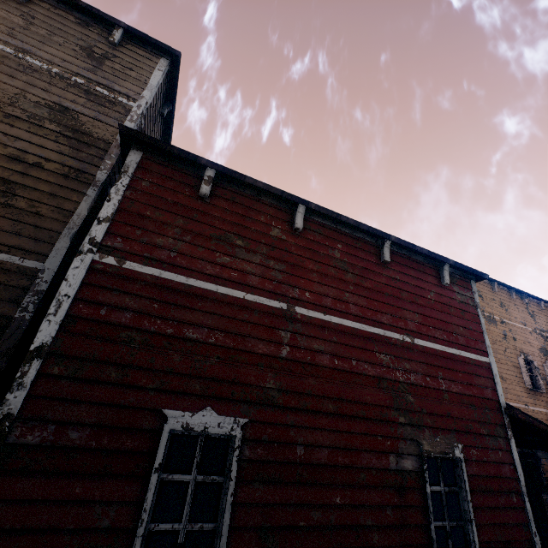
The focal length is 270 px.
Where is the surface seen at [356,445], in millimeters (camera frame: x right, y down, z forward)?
(1216, 2526, 4031)

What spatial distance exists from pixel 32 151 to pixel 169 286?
3588mm

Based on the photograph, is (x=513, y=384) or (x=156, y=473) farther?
(x=513, y=384)

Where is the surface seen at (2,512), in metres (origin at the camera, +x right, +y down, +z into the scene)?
(-2.45, 2.15, 2.46)

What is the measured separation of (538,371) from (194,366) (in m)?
17.3

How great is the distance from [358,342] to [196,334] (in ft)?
9.04

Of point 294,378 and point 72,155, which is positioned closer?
point 294,378

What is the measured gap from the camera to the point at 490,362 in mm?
5965

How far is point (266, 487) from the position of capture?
133 inches

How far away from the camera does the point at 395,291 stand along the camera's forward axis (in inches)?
222

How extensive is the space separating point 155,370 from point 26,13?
794 cm

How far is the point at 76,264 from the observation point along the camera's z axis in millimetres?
3447

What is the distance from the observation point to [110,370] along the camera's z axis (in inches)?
126

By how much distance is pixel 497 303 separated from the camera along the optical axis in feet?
46.8

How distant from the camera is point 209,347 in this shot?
12.3 ft

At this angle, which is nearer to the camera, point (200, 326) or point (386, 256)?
point (200, 326)

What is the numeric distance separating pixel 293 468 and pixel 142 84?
805 centimetres

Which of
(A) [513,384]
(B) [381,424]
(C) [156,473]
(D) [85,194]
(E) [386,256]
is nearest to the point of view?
(C) [156,473]

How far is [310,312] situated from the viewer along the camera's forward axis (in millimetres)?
4598

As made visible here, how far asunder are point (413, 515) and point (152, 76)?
9.80m

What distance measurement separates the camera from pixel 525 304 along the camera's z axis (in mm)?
15336

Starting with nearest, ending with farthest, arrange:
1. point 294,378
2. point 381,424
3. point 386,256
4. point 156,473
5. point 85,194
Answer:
point 156,473 → point 294,378 → point 381,424 → point 85,194 → point 386,256

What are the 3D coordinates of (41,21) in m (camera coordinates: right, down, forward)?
(-4.91, -5.33, 5.79)
